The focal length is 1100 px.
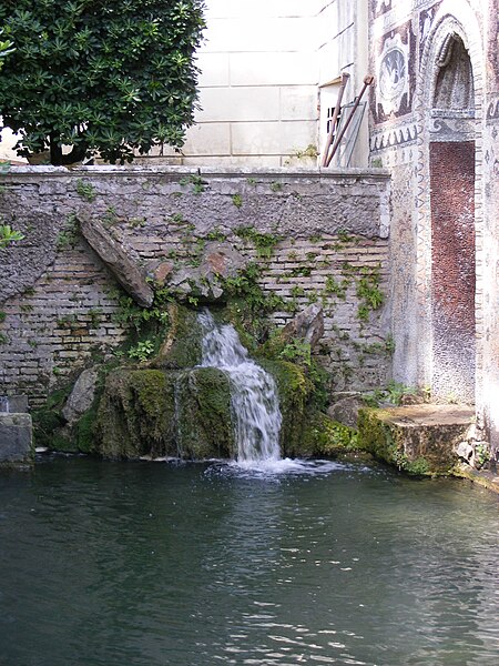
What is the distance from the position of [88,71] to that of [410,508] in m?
6.57

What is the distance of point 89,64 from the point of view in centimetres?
1256

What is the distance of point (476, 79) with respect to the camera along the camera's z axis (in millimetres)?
9836

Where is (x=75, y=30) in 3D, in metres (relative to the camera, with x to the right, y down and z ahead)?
(-1.98, -3.45, 12.60)

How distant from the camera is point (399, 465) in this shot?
10078mm

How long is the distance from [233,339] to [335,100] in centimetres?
539

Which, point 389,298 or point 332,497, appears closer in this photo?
point 332,497

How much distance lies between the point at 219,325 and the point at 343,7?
16.2 feet

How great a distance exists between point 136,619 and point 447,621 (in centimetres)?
176

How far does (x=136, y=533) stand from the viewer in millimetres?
8055

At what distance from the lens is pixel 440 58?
10.9 meters

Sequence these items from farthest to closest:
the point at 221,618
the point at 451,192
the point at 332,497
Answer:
the point at 451,192
the point at 332,497
the point at 221,618

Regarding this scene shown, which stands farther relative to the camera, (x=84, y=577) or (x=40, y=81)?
(x=40, y=81)

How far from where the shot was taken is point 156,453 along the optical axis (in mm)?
11148

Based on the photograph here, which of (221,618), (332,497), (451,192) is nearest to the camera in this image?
(221,618)

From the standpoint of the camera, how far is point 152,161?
53.9 ft

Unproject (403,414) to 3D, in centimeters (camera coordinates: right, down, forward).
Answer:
(148, 78, 1062)

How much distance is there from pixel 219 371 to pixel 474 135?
138 inches

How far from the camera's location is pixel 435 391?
11.3 m

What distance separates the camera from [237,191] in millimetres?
12258

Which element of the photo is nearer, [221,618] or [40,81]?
[221,618]

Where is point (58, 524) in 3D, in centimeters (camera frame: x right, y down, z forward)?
(-144, 144, 831)

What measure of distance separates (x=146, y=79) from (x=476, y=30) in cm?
442
